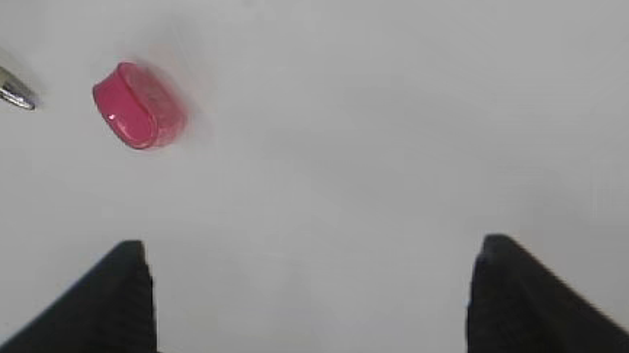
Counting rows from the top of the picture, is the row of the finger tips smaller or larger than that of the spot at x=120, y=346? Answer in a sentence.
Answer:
The row number is smaller for the finger tips.
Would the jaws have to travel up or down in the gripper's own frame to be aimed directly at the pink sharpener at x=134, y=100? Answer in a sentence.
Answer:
For pointing at the pink sharpener at x=134, y=100, the required vertical shift in the end effector's frame is down.
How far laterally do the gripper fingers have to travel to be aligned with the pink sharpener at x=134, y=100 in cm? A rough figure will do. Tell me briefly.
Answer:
Roughly 7 centimeters left for the pink sharpener at x=134, y=100.
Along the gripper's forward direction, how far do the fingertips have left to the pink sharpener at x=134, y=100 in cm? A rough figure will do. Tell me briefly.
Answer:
Approximately 18 centimeters.
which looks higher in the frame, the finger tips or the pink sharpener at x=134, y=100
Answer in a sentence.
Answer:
In the frame, the pink sharpener at x=134, y=100 appears higher than the finger tips.
